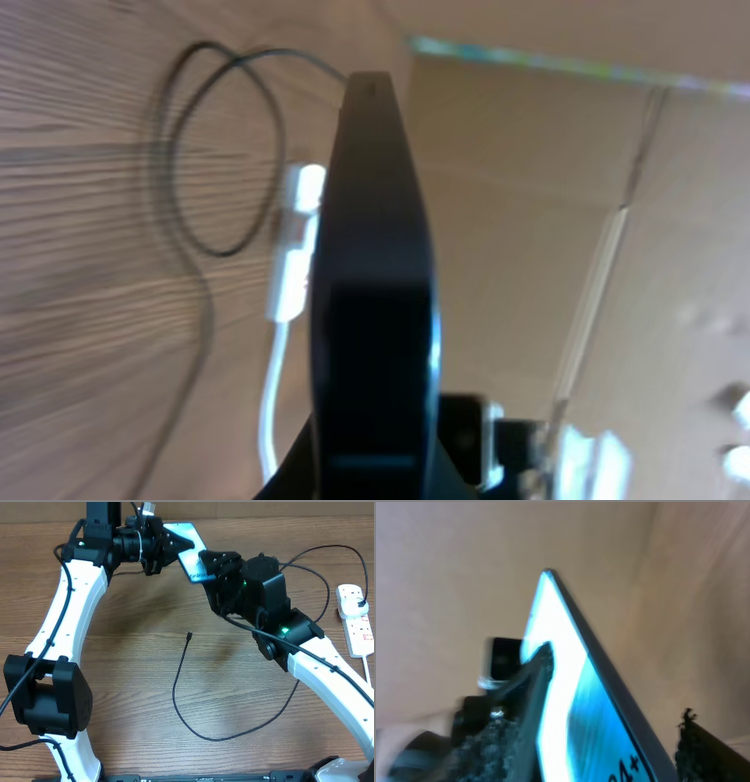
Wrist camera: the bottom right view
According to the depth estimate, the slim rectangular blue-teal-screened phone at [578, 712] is four inches from the camera.
